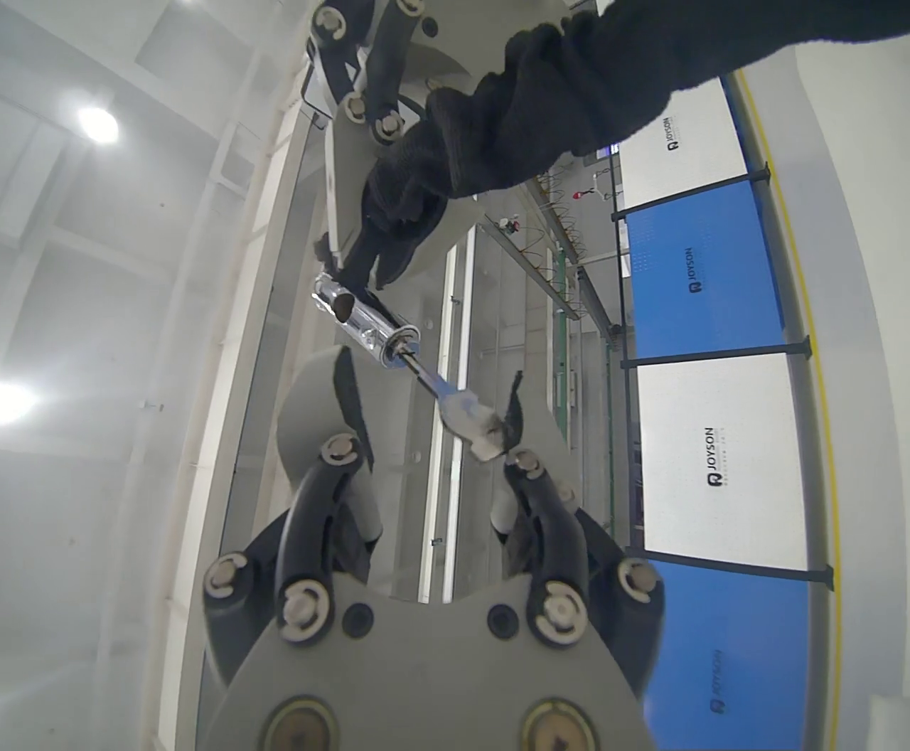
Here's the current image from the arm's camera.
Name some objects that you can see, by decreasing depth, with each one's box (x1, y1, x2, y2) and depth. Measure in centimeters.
- white banner panel: [620, 79, 746, 208], 279.2 cm
- ceiling light: [78, 107, 119, 144], 271.8 cm
- blue banner panel: [626, 182, 783, 358], 254.8 cm
- white banner panel: [638, 353, 807, 570], 222.9 cm
- blue banner panel: [644, 563, 809, 751], 191.3 cm

